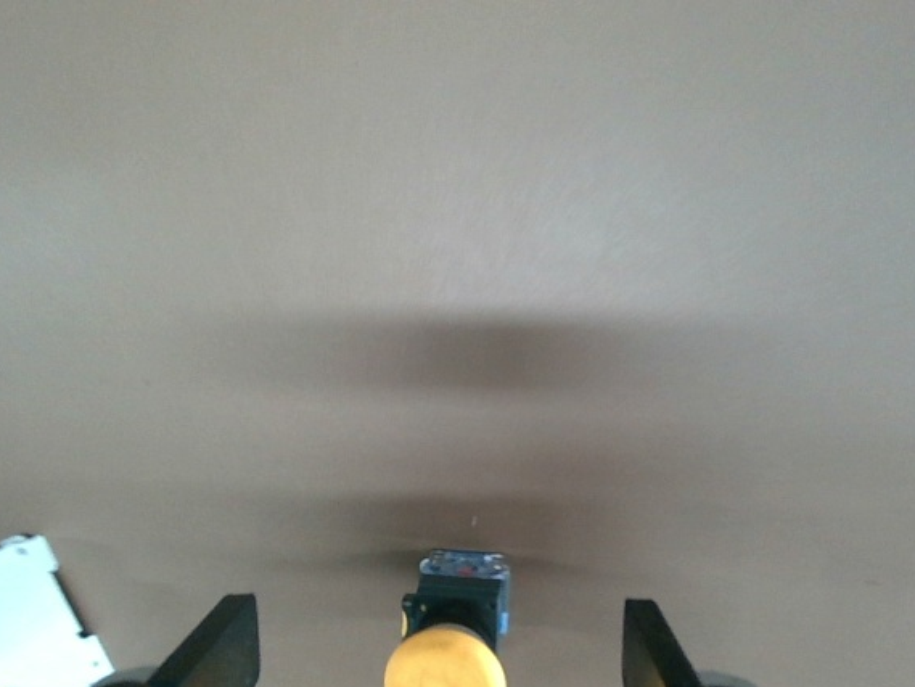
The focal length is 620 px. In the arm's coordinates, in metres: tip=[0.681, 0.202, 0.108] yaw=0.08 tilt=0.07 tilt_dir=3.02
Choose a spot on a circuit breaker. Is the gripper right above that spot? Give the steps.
Circuit breaker: pixel (26, 629)
Spot straight below the gripper: (477, 503)
Gap right in the picture ≈ -0.184 m
Gap up in the picture ≈ -0.046 m
Picture right, in the arm's axes = (cos(yaw), sin(yaw)) = (cos(0.08), sin(0.08)) = (0.997, 0.080)
Picture up, in the arm's axes = (-sin(yaw), cos(yaw)) = (-0.080, 0.997)
Move = gap right × picture right + gap up × picture up = -0.184 × (0.997, 0.080) + (-0.046) × (-0.080, 0.997) = (-0.180, -0.061) m
Goal = tip + move = (0.681, 0.202) + (-0.180, -0.061) = (0.501, 0.141) m
Distance to move = √((-0.180)² + (-0.061)²) = 0.190 m
Lined up (within 0.02 m)? 0.190 ≥ 0.02, so no
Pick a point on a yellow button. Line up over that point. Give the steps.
Yellow button: pixel (449, 666)
Spot straight below the gripper: (477, 503)
Gap right in the picture ≈ -0.002 m
Gap up in the picture ≈ -0.028 m
Picture right, in the arm's axes = (cos(yaw), sin(yaw)) = (cos(0.08), sin(0.08)) = (0.997, 0.080)
Picture up, in the arm's axes = (-sin(yaw), cos(yaw)) = (-0.080, 0.997)
Move = gap right × picture right + gap up × picture up = -0.002 × (0.997, 0.080) + (-0.028) × (-0.080, 0.997) = (0.000, -0.028) m
Goal = tip + move = (0.681, 0.202) + (0.000, -0.028) = (0.681, 0.174) m
Distance to move = √(0.000² + (-0.028)²) = 0.028 m
Lined up before the move (within 0.02 m)? 0.028 ≥ 0.02, so no
